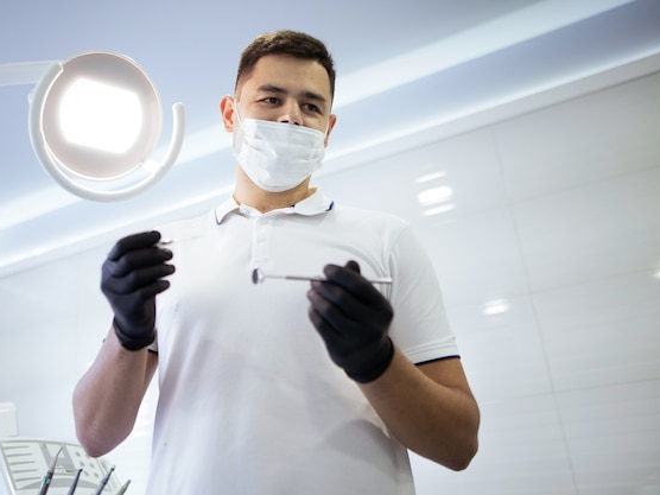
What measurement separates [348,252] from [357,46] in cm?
141

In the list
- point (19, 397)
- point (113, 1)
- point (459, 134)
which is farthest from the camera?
point (19, 397)

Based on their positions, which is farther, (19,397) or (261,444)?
(19,397)

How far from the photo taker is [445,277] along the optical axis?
7.08ft

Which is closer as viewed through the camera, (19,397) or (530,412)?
(530,412)

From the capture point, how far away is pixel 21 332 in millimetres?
3046

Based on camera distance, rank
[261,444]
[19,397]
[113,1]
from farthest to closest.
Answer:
[19,397] > [113,1] > [261,444]

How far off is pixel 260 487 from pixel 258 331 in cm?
20

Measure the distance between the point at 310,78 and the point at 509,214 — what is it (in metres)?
1.29

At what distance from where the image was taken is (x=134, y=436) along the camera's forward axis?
8.41ft

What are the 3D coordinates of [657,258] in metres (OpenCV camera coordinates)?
(1.07, 0.03, 1.87)

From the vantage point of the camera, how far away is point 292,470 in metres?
0.70

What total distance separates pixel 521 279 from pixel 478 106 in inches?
29.7

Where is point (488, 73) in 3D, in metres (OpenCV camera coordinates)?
(0.60, -0.66, 2.14)

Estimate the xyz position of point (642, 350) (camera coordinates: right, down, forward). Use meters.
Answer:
(0.99, 0.33, 1.80)

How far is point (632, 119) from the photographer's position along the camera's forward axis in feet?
6.65

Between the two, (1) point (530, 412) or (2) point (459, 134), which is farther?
(2) point (459, 134)

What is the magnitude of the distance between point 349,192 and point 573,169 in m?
0.90

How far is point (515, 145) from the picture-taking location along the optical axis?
2.18 meters

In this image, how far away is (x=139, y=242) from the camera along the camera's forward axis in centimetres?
70

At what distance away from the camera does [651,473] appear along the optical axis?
5.57 ft

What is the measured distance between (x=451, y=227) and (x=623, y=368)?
2.49 feet

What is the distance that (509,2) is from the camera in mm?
1920
